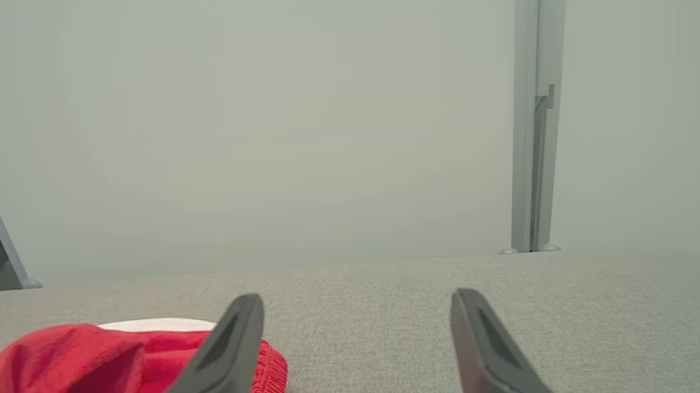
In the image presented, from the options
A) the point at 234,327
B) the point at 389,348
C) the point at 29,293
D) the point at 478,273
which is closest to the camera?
the point at 234,327

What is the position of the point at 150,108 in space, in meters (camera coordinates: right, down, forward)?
(-0.335, -0.145, 0.808)

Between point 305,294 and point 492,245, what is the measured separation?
46.0 centimetres

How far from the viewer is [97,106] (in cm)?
81.4

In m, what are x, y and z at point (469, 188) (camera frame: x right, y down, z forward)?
(0.199, -0.011, 0.792)

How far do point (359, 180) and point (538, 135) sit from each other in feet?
0.970

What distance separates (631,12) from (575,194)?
10.80 inches

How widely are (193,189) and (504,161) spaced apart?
0.537 meters

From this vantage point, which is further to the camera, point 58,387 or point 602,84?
point 602,84

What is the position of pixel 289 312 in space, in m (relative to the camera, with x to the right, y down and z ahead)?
(-0.056, 0.107, 0.417)

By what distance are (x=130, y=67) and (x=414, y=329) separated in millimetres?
669

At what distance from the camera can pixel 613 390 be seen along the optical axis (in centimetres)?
28.6

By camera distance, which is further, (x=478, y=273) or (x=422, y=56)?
(x=422, y=56)

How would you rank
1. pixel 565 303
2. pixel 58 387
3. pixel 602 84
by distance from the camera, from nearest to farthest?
pixel 58 387
pixel 565 303
pixel 602 84

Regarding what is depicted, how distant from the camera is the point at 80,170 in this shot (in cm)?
85.1

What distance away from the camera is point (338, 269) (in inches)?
20.05

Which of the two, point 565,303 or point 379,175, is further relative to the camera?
point 379,175

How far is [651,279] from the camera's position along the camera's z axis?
42.4cm

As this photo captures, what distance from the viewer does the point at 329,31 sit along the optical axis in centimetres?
75.5

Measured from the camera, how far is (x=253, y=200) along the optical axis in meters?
0.833

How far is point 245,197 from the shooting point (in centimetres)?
83.3

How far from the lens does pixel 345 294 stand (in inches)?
17.55

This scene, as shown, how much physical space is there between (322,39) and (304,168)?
20.2cm
